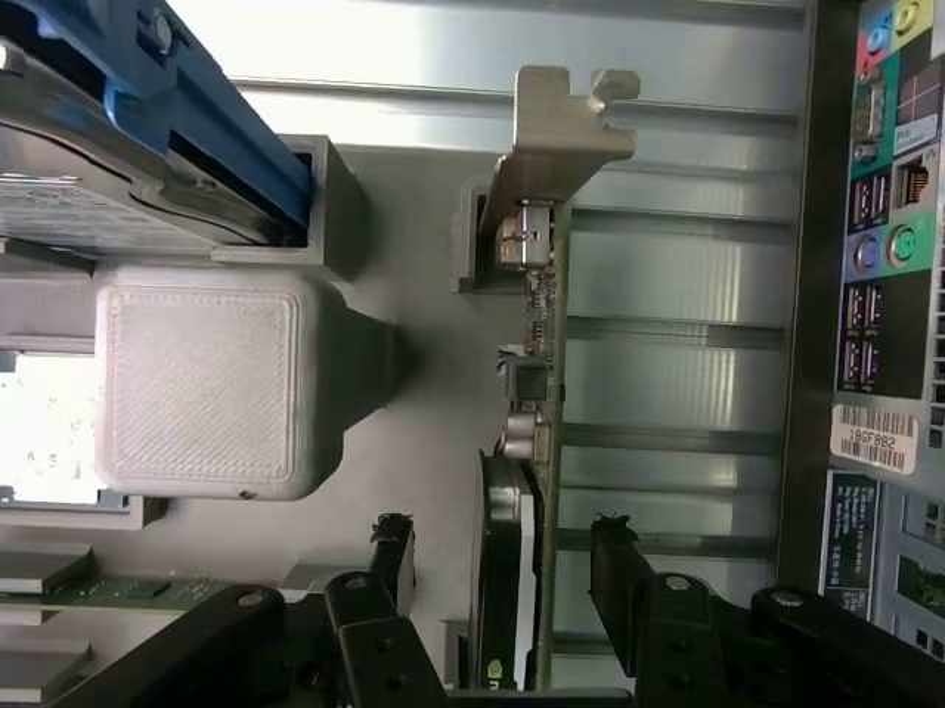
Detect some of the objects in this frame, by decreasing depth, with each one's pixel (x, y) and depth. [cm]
1. green circuit board: [167, 595], 19.2 cm
2. green circuit board: [547, 311], 13.6 cm
3. blue plastic drive caddy: [161, 83], 8.6 cm
4. hard drive: [120, 133], 8.6 cm
5. white plastic block: [214, 382], 6.8 cm

